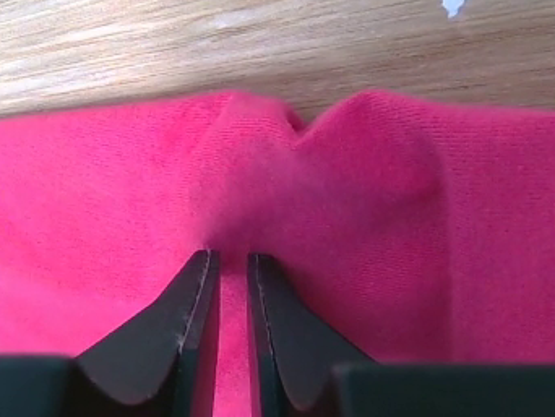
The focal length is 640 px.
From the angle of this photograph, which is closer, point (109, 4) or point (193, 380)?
point (193, 380)

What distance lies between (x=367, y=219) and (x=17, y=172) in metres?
0.106

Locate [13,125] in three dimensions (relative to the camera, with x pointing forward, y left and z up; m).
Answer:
(0.174, 0.074, 0.023)

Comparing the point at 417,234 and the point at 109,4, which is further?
the point at 109,4

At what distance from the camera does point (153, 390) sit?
66mm

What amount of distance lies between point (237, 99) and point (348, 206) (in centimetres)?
3.2

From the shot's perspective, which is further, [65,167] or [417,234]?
[65,167]

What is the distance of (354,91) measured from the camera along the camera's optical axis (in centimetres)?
12.7

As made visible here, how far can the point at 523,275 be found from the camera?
0.116 m

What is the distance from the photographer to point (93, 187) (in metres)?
0.166

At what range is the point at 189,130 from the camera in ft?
0.469

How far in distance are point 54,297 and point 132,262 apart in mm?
37

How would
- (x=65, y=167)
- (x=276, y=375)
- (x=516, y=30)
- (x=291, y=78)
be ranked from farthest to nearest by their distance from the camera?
1. (x=65, y=167)
2. (x=291, y=78)
3. (x=516, y=30)
4. (x=276, y=375)

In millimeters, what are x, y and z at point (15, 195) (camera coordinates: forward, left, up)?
(182, 77, 4)

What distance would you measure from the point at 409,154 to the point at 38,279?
0.123 metres

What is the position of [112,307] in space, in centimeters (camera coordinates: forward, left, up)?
(17.8, 4.7, -2.8)

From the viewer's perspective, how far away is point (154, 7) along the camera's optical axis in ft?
0.467

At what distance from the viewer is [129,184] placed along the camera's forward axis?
159 mm

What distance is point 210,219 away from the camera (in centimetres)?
14.7

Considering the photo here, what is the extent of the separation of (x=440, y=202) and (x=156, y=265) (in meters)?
0.077

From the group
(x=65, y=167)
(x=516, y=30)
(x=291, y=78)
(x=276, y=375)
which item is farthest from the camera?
(x=65, y=167)

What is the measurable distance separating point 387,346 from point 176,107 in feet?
0.230

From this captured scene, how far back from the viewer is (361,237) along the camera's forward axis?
0.132 meters
